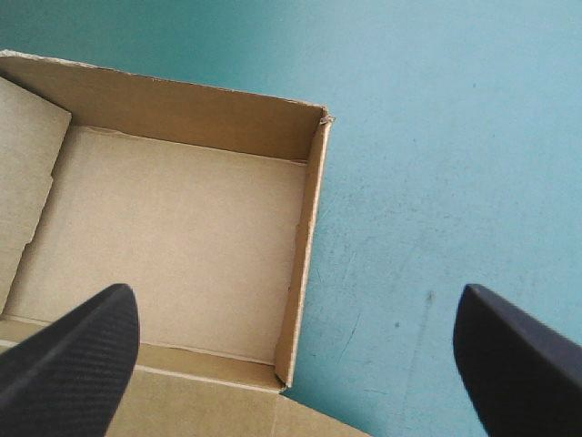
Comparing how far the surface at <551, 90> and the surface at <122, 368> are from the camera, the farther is the surface at <551, 90>.
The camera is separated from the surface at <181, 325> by 37 cm.
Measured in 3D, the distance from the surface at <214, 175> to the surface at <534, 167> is 30 cm.
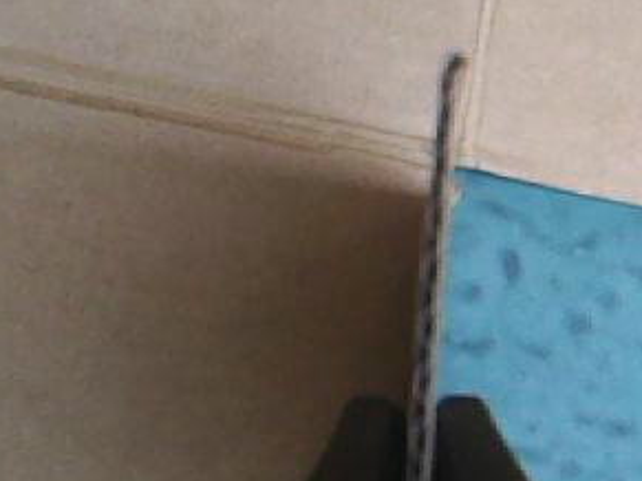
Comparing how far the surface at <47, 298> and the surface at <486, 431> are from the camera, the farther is the surface at <47, 298>.
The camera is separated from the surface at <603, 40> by 18 cm.
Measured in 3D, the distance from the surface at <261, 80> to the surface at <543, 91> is 5 cm.
